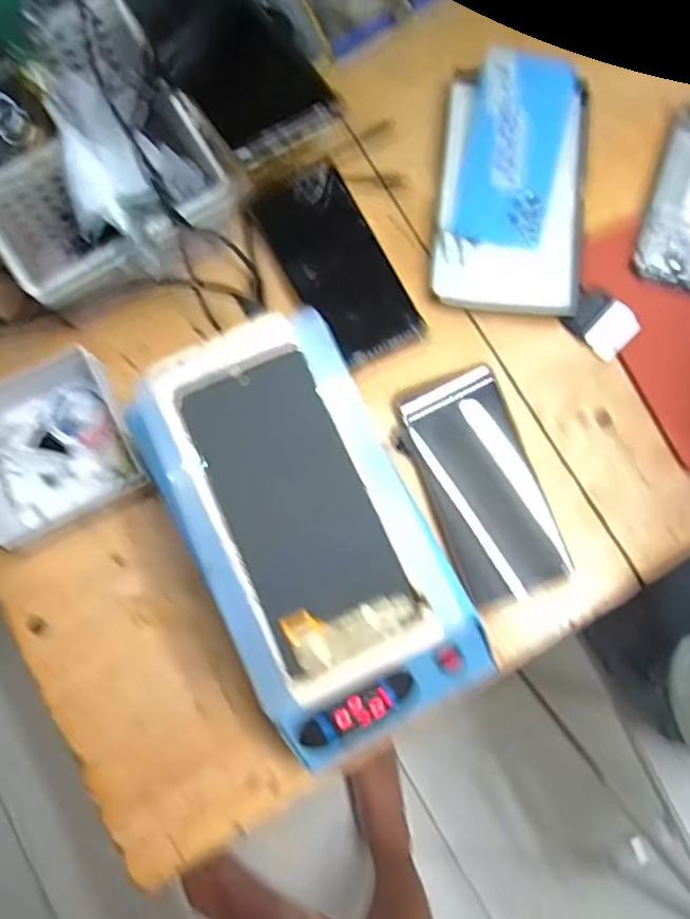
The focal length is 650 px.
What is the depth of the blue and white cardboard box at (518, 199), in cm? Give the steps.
Endpoints: (527, 53), (503, 313)
Physical span ~ 20.1 cm
Span in pixels = sqrt((527 - 503)**2 + (313 - 53)**2) = 261 px
Depth = focal length * physical span / span in pixels = 650 * 20.1 / 261 = 50.1 cm
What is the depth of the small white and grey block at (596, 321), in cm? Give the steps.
Endpoints: (580, 291), (634, 338)
Physical span ~ 5.4 cm
Span in pixels = sqrt((634 - 580)**2 + (338 - 291)**2) = 72 px
Depth = focal length * physical span / span in pixels = 650 * 5.4 / 72 = 48.8 cm
